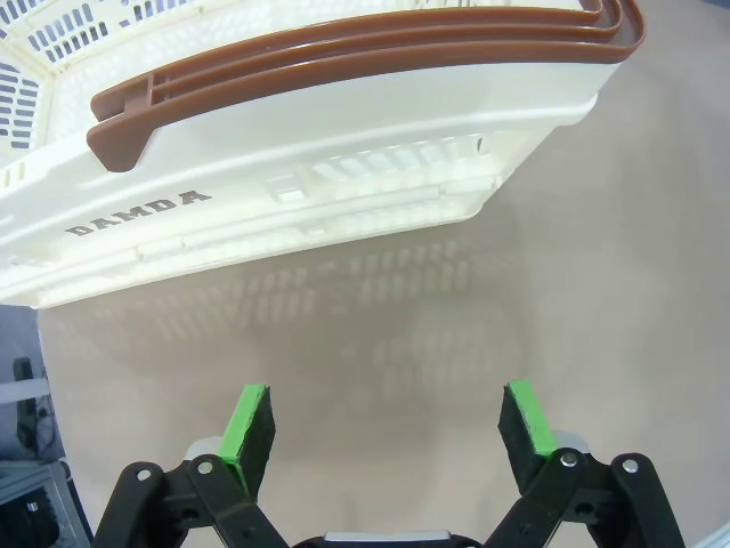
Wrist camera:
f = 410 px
- i need the depth for point column 582, row 458
Spell it out.
- Ninety millimetres
- what is distance of point column 160, row 212 to the camera
Spell it out.
- One hundred seventy millimetres
- Distance, point column 306, row 467 to point column 681, row 356? Spell it out.
- Three hundred thirteen millimetres
